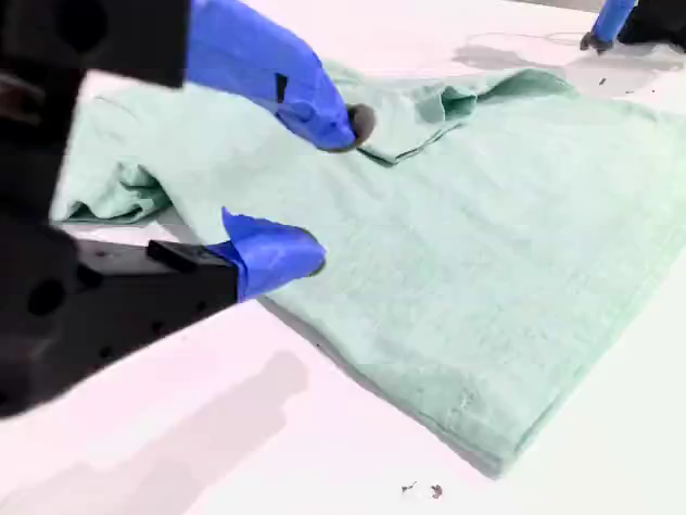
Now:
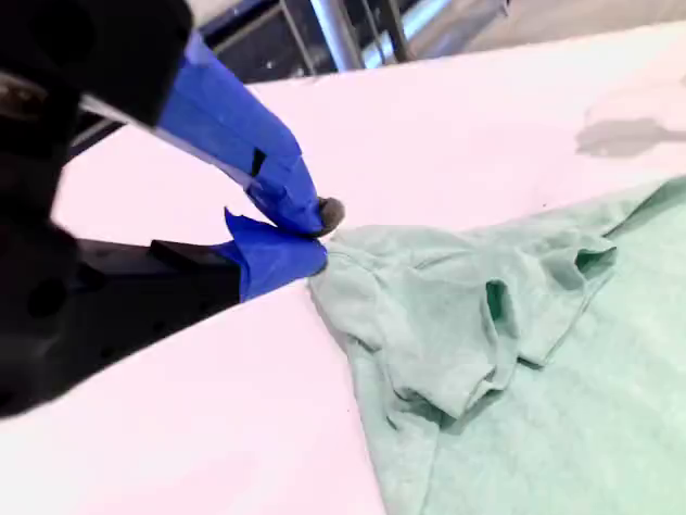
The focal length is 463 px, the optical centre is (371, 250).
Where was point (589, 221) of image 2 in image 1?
[461, 83]
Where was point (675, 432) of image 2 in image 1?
[480, 211]
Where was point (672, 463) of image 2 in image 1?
[472, 226]
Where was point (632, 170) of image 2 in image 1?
[500, 69]
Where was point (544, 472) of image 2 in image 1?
[373, 225]
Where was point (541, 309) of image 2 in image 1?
[404, 132]
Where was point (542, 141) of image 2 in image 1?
[437, 39]
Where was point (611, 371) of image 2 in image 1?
[445, 177]
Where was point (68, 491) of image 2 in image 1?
out of view
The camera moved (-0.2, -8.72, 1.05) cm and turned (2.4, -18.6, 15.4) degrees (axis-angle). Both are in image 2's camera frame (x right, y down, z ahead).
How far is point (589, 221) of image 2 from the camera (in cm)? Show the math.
Same point in image 1: (461, 83)
Lens distortion: too large to triangulate
Estimated depth ~ 20.8 cm
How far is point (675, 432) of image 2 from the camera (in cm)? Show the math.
Same point in image 1: (480, 211)
Lens distortion: too large to triangulate
Estimated depth ~ 14.4 cm
